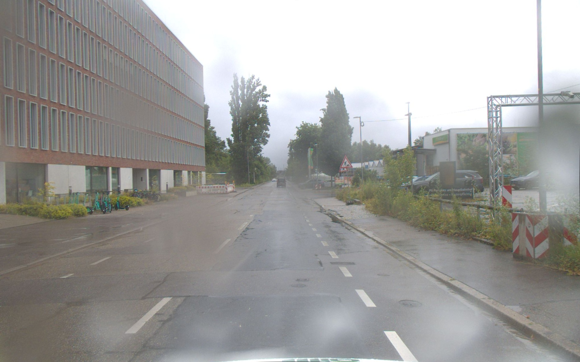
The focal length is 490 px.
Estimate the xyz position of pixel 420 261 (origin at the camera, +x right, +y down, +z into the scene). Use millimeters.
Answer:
(2516, 1586, 9752)

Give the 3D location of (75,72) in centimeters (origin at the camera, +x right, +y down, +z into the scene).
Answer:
(-1746, -799, 3878)

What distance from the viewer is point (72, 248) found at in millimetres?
13501

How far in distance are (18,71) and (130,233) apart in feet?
63.8

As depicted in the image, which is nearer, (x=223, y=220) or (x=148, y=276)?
(x=148, y=276)

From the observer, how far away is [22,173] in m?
34.5

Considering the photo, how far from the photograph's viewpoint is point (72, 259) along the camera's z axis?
1137 centimetres

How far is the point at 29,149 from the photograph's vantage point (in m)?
32.1

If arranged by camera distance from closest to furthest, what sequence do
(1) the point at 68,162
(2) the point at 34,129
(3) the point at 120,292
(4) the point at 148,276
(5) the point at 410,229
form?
(3) the point at 120,292
(4) the point at 148,276
(5) the point at 410,229
(2) the point at 34,129
(1) the point at 68,162

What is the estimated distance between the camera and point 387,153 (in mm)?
23276

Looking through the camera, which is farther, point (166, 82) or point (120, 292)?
point (166, 82)

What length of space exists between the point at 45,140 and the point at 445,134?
58.2 metres

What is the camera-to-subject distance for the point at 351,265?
9408 mm

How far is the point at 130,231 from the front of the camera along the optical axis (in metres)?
18.2

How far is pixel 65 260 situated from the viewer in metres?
11.3

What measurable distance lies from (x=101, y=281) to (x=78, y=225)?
13459 mm

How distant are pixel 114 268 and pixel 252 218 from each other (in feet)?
40.2

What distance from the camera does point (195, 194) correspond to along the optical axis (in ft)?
200

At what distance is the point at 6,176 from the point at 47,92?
7.50 metres

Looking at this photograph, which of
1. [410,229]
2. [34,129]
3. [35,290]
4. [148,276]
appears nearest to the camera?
[35,290]

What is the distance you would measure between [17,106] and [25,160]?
333 centimetres

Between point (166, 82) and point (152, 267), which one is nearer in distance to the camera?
point (152, 267)

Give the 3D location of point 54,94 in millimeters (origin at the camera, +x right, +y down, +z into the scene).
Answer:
(-17377, -5754, 35220)
